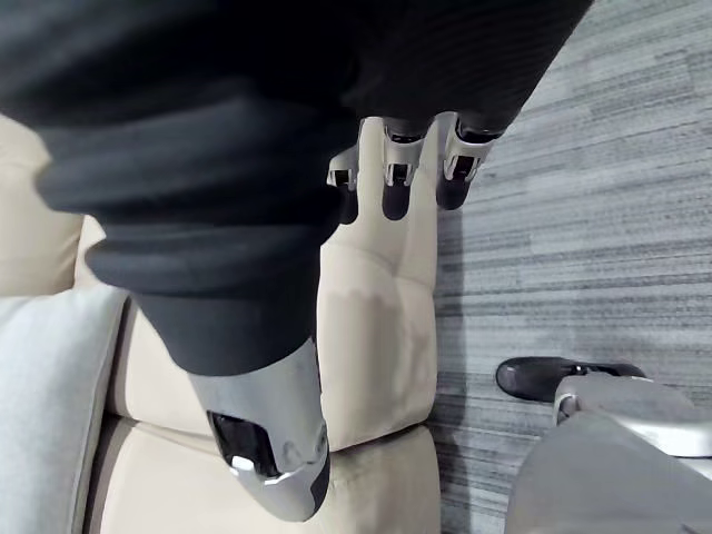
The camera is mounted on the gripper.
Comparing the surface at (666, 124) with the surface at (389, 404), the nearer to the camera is the surface at (389, 404).
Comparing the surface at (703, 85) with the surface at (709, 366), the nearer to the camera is the surface at (709, 366).
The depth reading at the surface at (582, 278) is 0.555 metres.
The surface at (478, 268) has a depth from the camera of 0.636 metres.
